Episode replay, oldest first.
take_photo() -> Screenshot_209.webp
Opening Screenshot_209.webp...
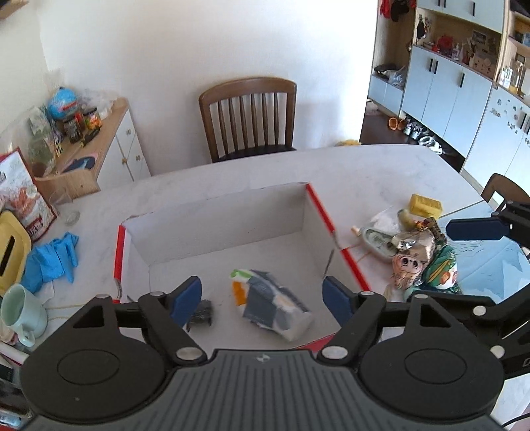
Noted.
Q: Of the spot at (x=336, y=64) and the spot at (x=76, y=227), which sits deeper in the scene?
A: Between the spot at (x=336, y=64) and the spot at (x=76, y=227), the one lying at greater depth is the spot at (x=336, y=64).
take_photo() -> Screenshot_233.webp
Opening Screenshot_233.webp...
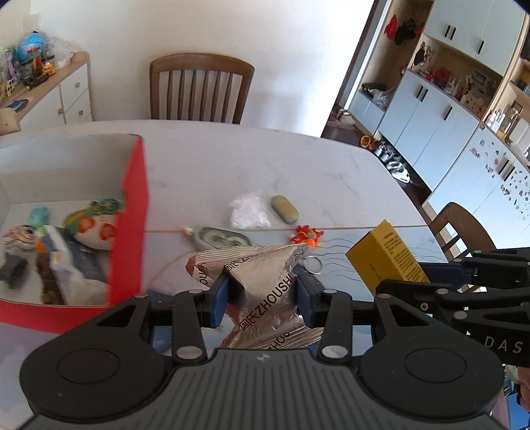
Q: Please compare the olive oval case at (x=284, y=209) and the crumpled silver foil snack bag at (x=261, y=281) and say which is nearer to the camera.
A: From the camera's viewpoint, the closer of the olive oval case at (x=284, y=209) and the crumpled silver foil snack bag at (x=261, y=281) is the crumpled silver foil snack bag.
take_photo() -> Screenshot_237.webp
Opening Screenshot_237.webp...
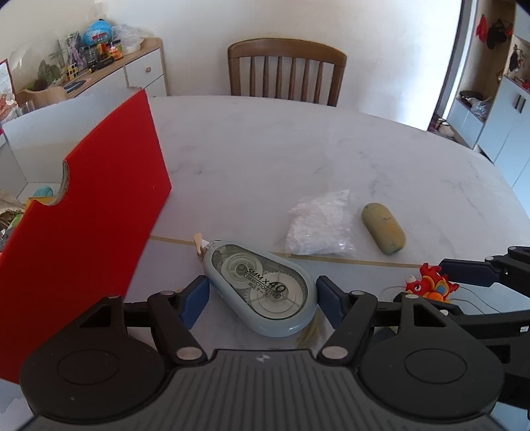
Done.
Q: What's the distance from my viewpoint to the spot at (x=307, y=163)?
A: The estimated depth of the spot at (x=307, y=163) from the camera is 27 cm.
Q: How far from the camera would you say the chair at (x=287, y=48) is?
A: From where the picture was taken, the chair at (x=287, y=48) is about 77 cm away.
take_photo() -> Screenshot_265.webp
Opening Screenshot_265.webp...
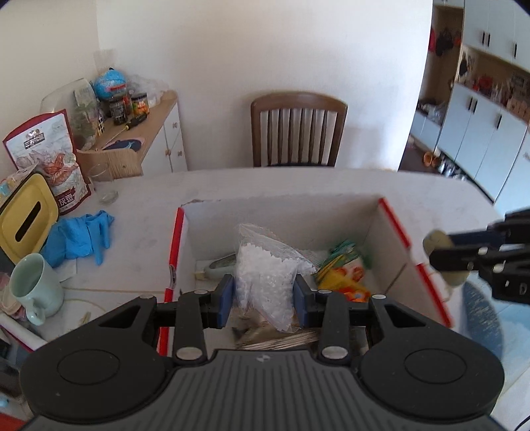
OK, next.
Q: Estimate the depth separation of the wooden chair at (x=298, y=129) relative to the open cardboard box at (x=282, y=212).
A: The extra depth of the wooden chair at (x=298, y=129) over the open cardboard box at (x=282, y=212) is 79 cm.
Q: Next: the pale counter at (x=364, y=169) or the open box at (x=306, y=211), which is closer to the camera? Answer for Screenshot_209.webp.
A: For the pale counter at (x=364, y=169) versus the open box at (x=306, y=211), closer to the camera is the open box.
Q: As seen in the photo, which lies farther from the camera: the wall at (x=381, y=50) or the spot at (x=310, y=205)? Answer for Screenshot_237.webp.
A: Ranking the wall at (x=381, y=50) and the spot at (x=310, y=205) by depth, the farther comes out as the wall at (x=381, y=50).
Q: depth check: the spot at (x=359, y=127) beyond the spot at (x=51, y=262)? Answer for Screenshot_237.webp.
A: Yes
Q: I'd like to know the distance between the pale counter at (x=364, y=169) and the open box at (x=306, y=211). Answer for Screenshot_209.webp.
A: The estimated distance from the open box at (x=306, y=211) to the pale counter at (x=364, y=169) is 27 cm.
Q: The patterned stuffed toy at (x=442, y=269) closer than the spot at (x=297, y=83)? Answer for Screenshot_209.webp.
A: Yes
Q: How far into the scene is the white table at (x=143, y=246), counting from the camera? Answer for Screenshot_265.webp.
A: By my estimate, the white table at (x=143, y=246) is 39 cm from the camera.
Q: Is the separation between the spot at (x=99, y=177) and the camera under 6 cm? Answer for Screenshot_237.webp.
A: No
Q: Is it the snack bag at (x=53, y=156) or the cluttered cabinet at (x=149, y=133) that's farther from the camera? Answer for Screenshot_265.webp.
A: Of the snack bag at (x=53, y=156) and the cluttered cabinet at (x=149, y=133), the one farther from the camera is the cluttered cabinet.
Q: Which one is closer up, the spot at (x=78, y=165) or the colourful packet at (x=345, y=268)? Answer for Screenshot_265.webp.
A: When the spot at (x=78, y=165) and the colourful packet at (x=345, y=268) are compared by distance to the camera, the closer is the colourful packet at (x=345, y=268).
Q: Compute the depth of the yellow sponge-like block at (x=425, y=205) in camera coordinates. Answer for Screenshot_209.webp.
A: The range from the camera to the yellow sponge-like block at (x=425, y=205) is 43 cm.
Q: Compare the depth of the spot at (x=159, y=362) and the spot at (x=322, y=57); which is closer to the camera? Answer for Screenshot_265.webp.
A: The nearer to the camera, of the spot at (x=159, y=362) and the spot at (x=322, y=57), is the spot at (x=159, y=362).
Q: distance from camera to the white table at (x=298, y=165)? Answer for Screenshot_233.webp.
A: From the lens, the white table at (x=298, y=165) is about 48 cm away.
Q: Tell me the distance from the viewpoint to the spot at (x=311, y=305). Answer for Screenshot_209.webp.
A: By my estimate, the spot at (x=311, y=305) is 34 cm from the camera.
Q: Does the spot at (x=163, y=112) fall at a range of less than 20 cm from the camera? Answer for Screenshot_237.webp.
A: No
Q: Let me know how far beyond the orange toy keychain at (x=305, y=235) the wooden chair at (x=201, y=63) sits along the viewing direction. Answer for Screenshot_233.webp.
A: With the orange toy keychain at (x=305, y=235) set to zero depth, the wooden chair at (x=201, y=63) sits at 52 cm.
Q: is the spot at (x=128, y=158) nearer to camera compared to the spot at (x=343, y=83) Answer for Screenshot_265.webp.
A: Yes
